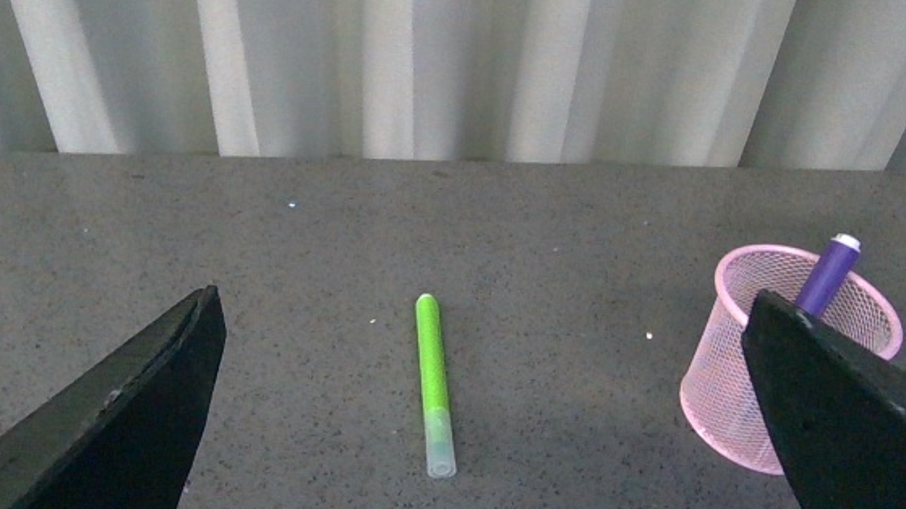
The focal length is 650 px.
Is the purple pen at (x=838, y=258) still farther away than 40 cm along the line the tool tip is pointing? (yes/no) No.
Checking alignment with the purple pen at (x=838, y=258): does the arm go left or right? Right.
